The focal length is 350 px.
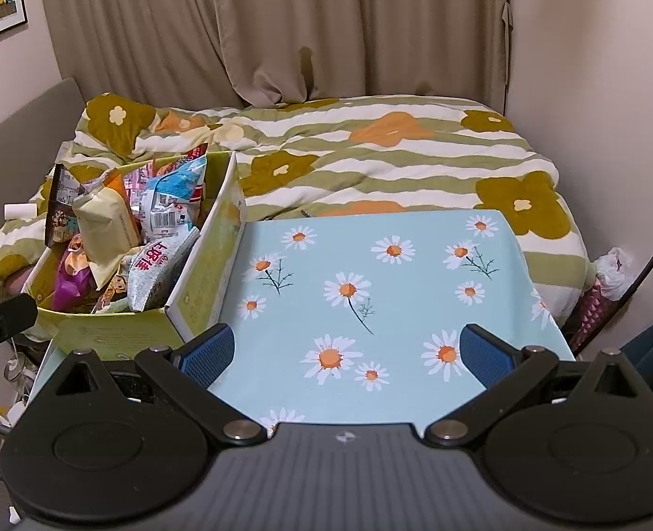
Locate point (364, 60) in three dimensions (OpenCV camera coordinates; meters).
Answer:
(0.161, -0.901, 1.363)

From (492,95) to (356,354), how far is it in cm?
149.7

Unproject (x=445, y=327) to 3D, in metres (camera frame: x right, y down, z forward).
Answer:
(0.143, 0.075, 0.404)

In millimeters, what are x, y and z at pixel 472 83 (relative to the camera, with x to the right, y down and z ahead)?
(671, -836, 1371)

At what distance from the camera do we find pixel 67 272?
35.9 cm

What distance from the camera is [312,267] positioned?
496 millimetres

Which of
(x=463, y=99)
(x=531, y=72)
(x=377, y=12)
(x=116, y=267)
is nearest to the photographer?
(x=116, y=267)

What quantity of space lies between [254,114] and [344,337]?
113.3cm

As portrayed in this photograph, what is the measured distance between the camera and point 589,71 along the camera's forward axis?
71.6cm

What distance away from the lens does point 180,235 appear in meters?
0.359

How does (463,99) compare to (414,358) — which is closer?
(414,358)

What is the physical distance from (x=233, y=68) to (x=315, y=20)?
0.397 metres

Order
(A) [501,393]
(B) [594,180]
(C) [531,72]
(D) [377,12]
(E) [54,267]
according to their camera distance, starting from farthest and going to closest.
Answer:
(D) [377,12] > (C) [531,72] > (B) [594,180] > (E) [54,267] > (A) [501,393]

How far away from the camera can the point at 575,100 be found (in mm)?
838

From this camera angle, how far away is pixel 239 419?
0.209 feet

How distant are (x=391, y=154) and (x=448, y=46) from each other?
73.5cm

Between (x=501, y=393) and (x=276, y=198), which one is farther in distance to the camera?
(x=276, y=198)

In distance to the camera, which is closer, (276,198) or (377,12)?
(276,198)

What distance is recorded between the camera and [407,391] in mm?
352

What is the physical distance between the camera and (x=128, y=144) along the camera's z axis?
116.3 centimetres

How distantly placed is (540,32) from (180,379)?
1.472 meters

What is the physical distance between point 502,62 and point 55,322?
5.660ft

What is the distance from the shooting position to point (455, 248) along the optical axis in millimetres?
492
